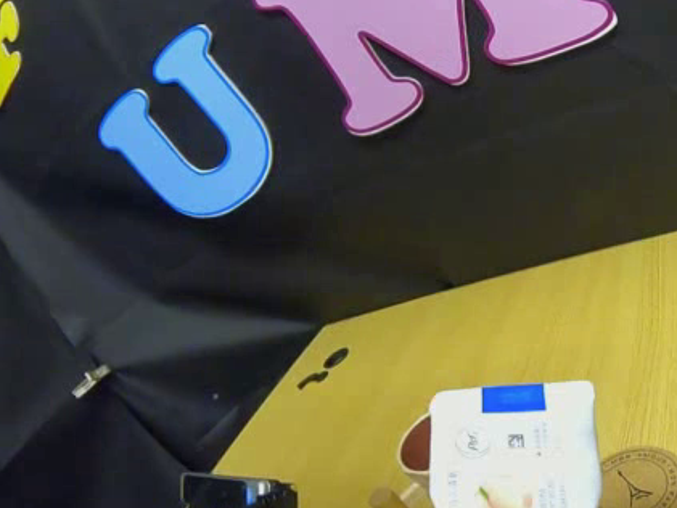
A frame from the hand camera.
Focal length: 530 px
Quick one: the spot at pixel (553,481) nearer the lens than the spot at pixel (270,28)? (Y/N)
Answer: Y
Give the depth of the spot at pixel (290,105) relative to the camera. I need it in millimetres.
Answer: 689 mm
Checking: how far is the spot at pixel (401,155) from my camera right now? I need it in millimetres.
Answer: 684 mm
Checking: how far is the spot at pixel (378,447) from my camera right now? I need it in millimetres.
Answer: 597 mm
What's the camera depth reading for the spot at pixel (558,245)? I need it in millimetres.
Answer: 689 mm
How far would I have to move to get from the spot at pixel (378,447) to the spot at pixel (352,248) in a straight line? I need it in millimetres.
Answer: 366 mm
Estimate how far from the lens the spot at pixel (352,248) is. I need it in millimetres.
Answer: 835 mm
